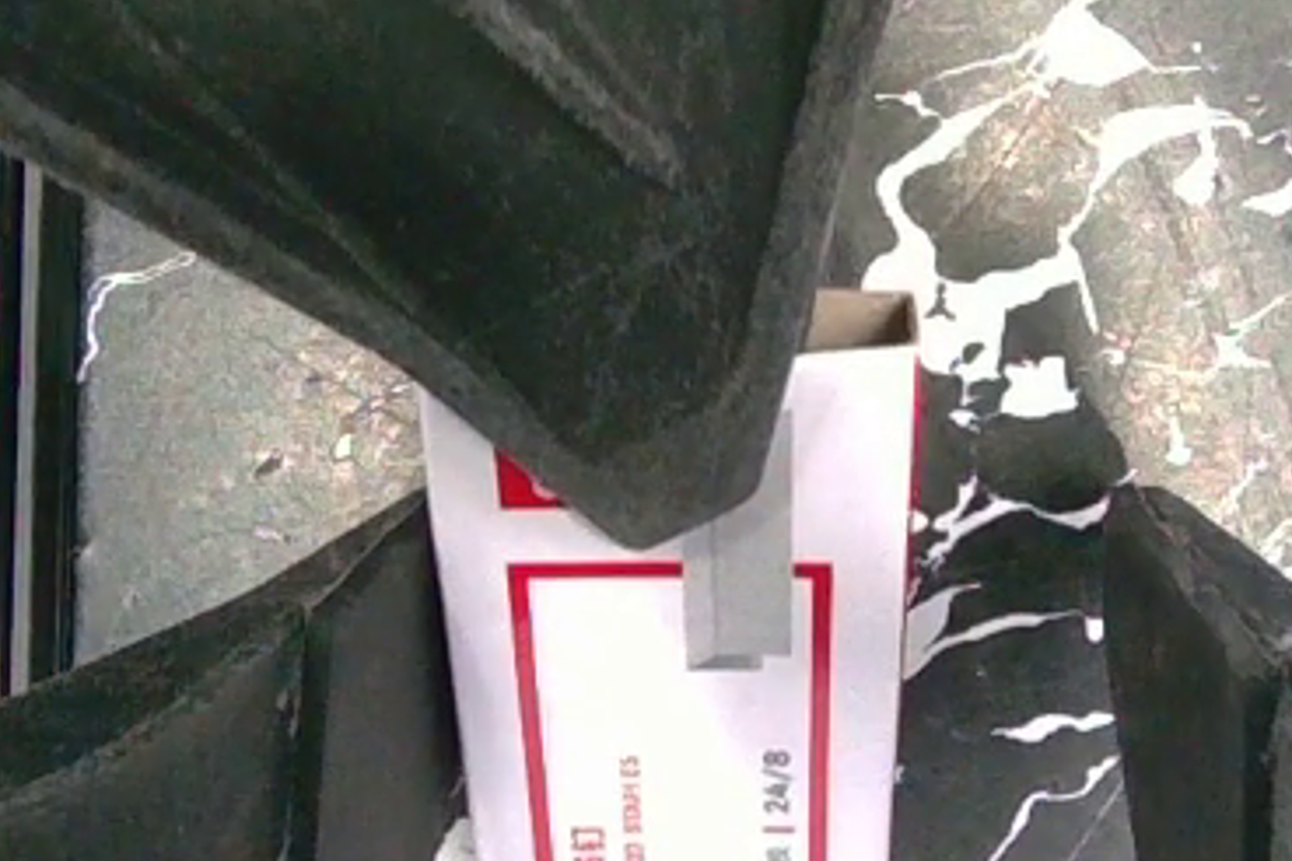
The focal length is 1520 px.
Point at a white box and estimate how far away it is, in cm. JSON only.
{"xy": [684, 785], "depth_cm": 13.7}
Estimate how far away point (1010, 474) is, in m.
0.155
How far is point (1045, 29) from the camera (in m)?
0.149
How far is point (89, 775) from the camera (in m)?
0.077
